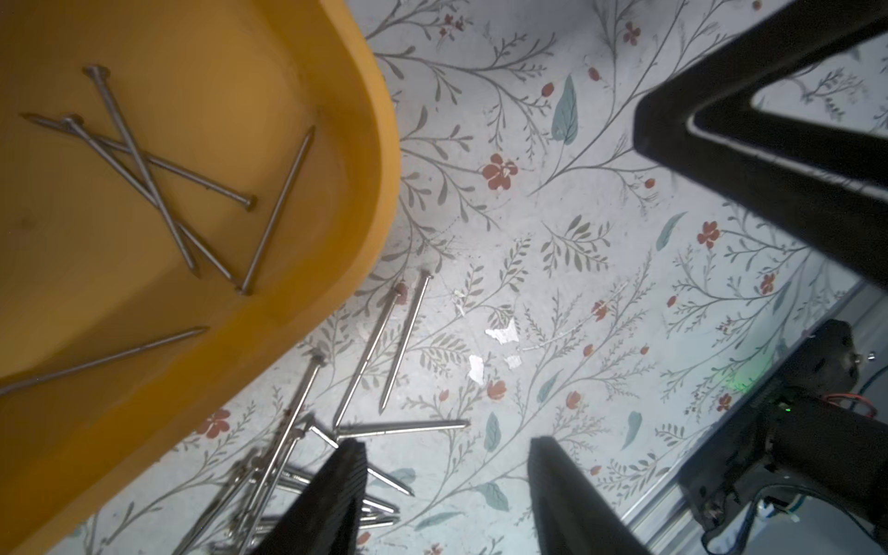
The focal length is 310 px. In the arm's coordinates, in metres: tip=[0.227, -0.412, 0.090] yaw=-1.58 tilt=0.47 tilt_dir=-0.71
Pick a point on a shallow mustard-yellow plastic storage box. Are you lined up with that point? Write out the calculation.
Shallow mustard-yellow plastic storage box: pixel (229, 74)
Where the gripper would land: (401, 365)
Error right in the image ~ -0.066 m
Error up in the image ~ 0.121 m
Image right, in the arm's axes = (cos(yaw), sin(yaw)) = (cos(-1.58), sin(-1.58)) = (-0.009, -1.000)
Image up, in the arm's axes = (-sin(yaw), cos(yaw)) = (1.000, -0.009)
Move = error right * image right + error up * image up = -0.066 * (-0.009, -1.000) + 0.121 * (1.000, -0.009) = (0.122, 0.065) m
New position = tip + move = (0.227, -0.412) + (0.122, 0.065) = (0.349, -0.347) m
Distance to move = sqrt(0.122**2 + 0.065**2) = 0.138 m
Lined up (within 0.02 m)? 0.138 >= 0.02, so no
